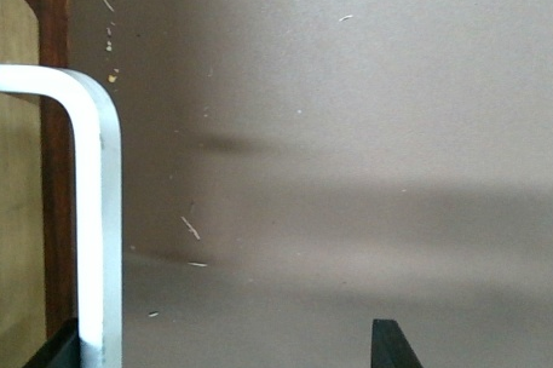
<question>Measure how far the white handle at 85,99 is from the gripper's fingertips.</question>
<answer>9 cm</answer>
